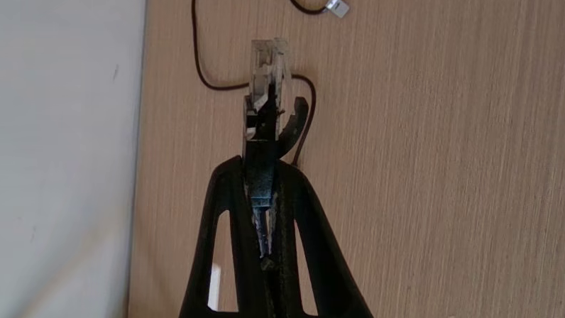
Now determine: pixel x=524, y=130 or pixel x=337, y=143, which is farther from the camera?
pixel x=337, y=143
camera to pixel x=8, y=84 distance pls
365 millimetres
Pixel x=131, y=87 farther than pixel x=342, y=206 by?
64 millimetres
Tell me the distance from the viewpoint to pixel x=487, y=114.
357 millimetres
